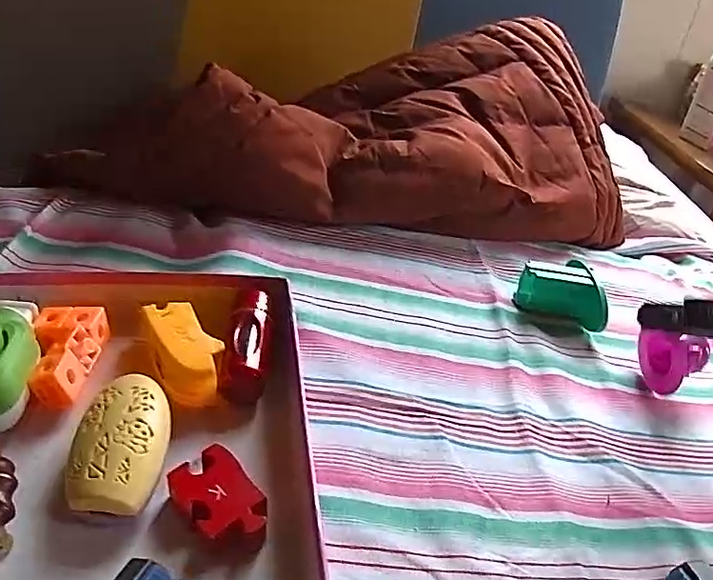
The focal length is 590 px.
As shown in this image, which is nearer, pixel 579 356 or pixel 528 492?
pixel 528 492

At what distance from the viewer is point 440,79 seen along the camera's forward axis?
0.647 meters

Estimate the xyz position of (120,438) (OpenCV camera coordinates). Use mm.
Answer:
(-98, 57, 221)

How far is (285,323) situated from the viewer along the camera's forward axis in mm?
314

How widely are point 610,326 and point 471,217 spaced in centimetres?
14.6

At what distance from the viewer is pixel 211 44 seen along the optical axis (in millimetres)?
884

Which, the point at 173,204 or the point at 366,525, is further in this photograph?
the point at 173,204

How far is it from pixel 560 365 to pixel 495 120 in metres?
0.293

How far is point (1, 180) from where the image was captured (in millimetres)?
875

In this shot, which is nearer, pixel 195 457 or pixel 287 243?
pixel 195 457

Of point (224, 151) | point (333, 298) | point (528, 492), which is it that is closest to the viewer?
point (528, 492)

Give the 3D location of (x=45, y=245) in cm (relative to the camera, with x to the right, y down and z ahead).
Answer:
(-22.4, -4.0, 38.1)

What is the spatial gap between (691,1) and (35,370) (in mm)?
1567

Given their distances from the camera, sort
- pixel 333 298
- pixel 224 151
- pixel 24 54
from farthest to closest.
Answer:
pixel 24 54, pixel 224 151, pixel 333 298

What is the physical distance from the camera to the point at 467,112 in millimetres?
578

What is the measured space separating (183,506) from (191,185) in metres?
0.276

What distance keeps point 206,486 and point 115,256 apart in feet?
0.712

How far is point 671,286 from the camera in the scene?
0.519m

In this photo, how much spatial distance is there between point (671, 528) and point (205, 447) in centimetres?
25.3

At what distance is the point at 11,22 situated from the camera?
0.816m

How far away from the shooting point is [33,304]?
0.286 metres

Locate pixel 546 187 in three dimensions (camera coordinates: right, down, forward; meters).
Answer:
(0.174, -0.100, 0.521)

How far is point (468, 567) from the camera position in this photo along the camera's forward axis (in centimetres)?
23.3
